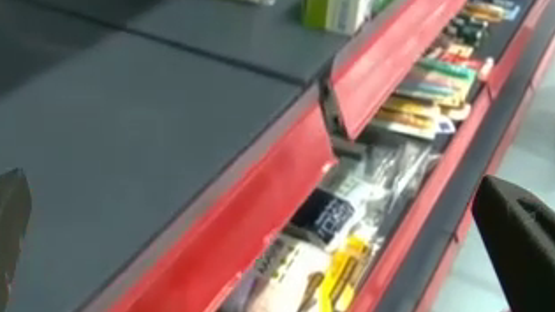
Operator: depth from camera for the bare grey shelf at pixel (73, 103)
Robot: ~315 millimetres.
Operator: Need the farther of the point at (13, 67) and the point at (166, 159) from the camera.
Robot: The point at (13, 67).
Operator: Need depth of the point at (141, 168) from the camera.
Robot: ~272 millimetres.
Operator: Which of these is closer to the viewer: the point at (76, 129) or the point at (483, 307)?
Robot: The point at (76, 129).
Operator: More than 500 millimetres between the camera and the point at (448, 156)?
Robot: Yes.
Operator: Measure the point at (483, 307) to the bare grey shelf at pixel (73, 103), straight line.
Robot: ~1279 millimetres.
